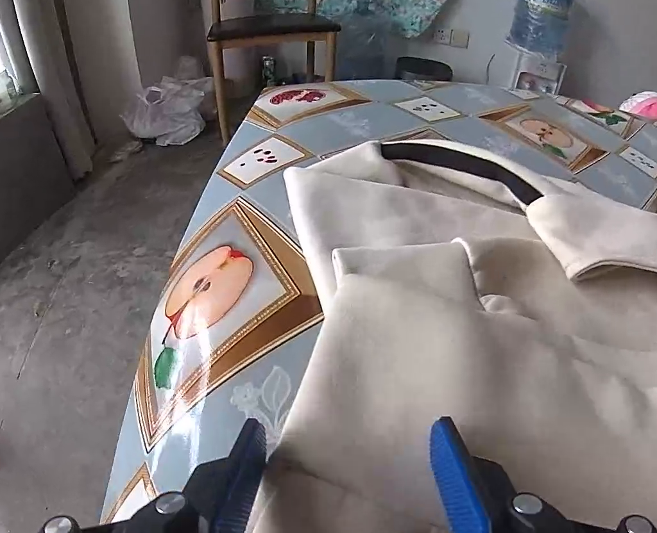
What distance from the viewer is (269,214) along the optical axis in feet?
0.86

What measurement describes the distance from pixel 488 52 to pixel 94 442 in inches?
82.90

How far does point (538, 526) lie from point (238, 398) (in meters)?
0.14

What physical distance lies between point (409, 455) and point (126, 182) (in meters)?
1.31

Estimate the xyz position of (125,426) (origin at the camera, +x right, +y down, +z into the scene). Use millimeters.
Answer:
(-119, 88, 192)

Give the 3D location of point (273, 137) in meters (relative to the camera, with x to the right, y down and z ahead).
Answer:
(-0.052, -0.123, 0.355)

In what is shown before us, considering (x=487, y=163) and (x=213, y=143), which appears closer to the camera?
(x=487, y=163)

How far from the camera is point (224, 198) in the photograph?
29.7 cm

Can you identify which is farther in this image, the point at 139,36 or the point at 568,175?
the point at 139,36

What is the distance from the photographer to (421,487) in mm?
113

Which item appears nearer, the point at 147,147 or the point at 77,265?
the point at 77,265

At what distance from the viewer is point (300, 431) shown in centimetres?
12.6

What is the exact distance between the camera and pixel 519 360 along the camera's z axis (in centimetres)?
15.1

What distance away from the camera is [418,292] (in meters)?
0.17

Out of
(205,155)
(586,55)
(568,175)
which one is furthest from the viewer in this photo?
(586,55)

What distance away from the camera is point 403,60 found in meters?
1.54

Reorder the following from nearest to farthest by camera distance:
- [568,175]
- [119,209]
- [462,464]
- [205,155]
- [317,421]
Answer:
[462,464] → [317,421] → [568,175] → [119,209] → [205,155]

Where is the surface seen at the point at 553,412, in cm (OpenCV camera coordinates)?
(9.2, 5.6, 13.3)

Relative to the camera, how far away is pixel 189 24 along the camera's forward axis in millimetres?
1421

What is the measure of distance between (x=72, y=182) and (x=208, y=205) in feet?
3.99

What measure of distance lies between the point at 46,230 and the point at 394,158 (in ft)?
3.93

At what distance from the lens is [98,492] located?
0.52 m

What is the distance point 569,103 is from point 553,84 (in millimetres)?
1326
